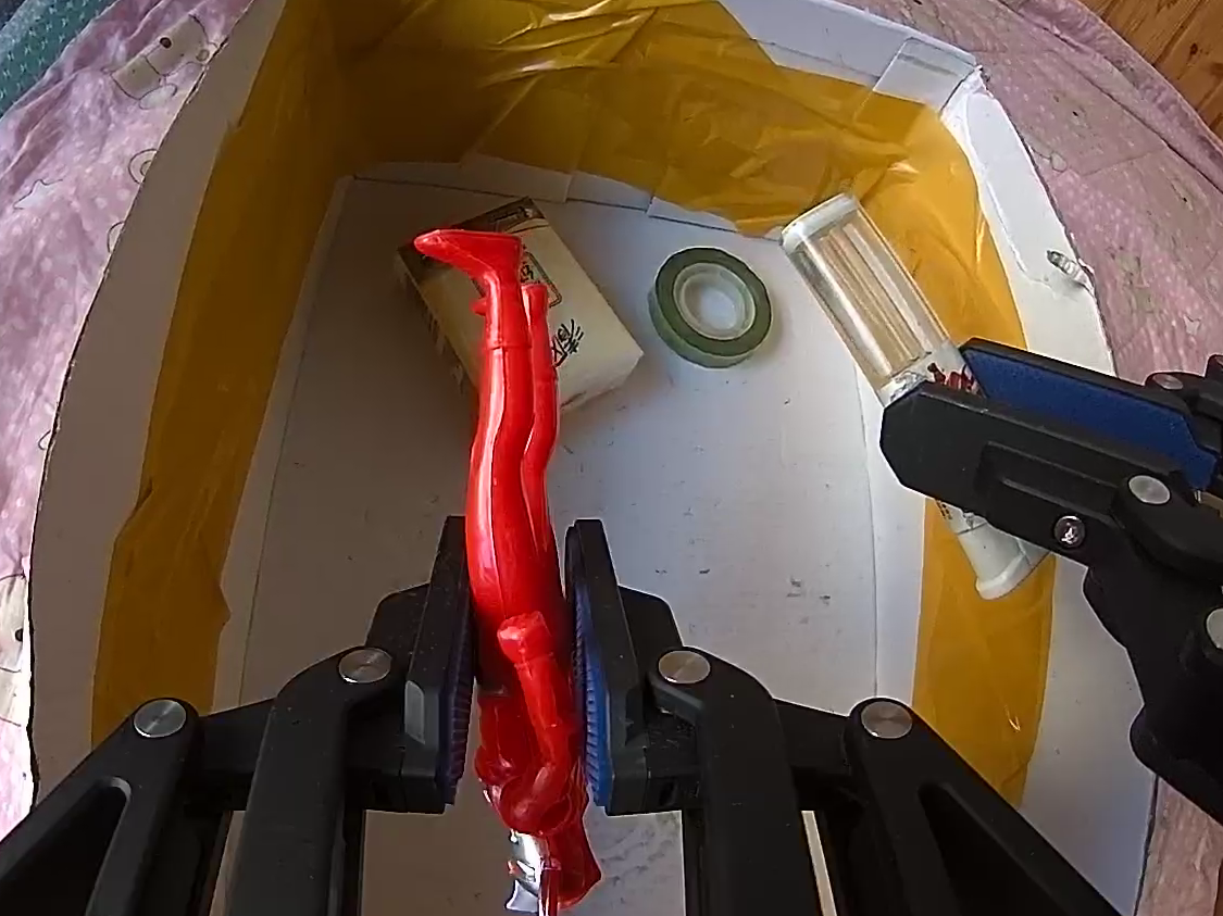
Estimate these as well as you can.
(1) What's the tape roll's width? Answer in centimetres.
Solution: 4.9 cm
(2) How much distance lies between the tape roll near (x=712, y=309) and the pack near (x=587, y=336), point to point? Answer in centimetres.
Solution: 6.2 cm
(3) Which has the larger depth value, the tape roll or the box?
Solution: The tape roll
